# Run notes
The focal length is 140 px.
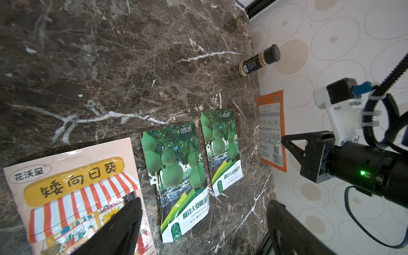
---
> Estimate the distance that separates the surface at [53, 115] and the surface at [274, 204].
228 millimetres.
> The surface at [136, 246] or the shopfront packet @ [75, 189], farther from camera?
The surface at [136, 246].
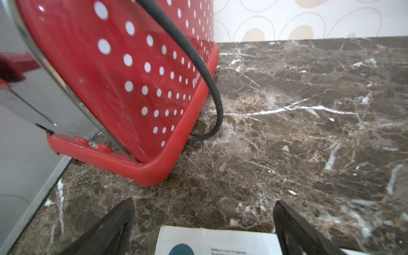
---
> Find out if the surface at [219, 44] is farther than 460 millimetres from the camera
No.
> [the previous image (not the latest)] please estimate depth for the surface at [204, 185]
287 millimetres.
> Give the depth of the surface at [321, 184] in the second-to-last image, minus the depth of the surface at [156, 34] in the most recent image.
377 millimetres.
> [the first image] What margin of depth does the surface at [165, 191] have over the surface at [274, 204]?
143 millimetres.
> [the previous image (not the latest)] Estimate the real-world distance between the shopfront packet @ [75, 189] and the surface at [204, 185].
200 millimetres.
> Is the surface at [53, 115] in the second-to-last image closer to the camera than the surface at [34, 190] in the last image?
Yes.
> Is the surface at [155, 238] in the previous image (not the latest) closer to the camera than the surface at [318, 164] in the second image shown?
No.
